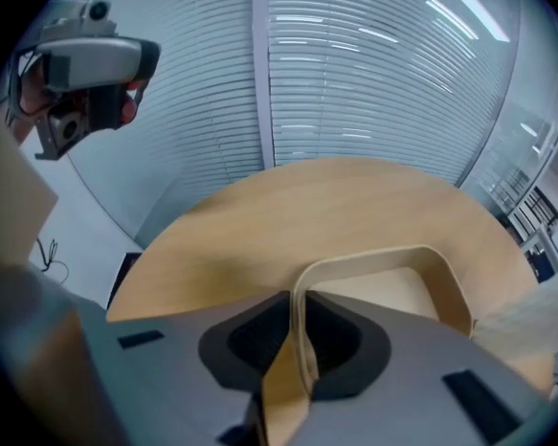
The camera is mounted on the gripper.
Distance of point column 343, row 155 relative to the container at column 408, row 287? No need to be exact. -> approx. 44 cm
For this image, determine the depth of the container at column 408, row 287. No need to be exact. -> approx. 11 cm
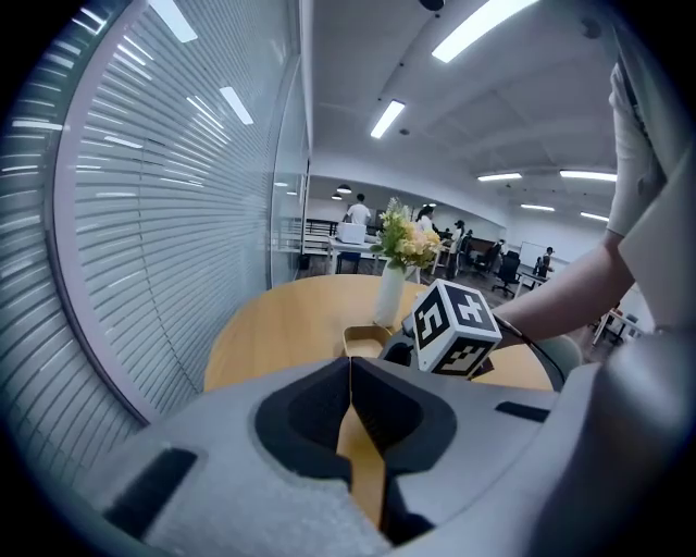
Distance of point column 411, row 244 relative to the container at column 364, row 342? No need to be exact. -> approx. 27 cm
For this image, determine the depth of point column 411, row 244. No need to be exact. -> approx. 39 cm
